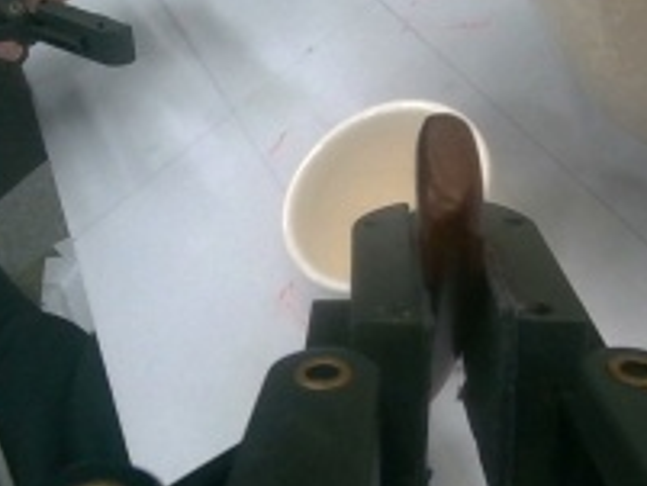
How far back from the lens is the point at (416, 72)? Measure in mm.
I'd say 310 mm.
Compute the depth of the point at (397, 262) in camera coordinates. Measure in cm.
The depth is 9.3 cm.
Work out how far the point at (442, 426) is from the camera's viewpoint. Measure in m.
Depth: 0.227 m.
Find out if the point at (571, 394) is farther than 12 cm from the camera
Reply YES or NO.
NO
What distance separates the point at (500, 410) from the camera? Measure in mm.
About 79 mm from the camera.
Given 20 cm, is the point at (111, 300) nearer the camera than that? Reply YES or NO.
NO
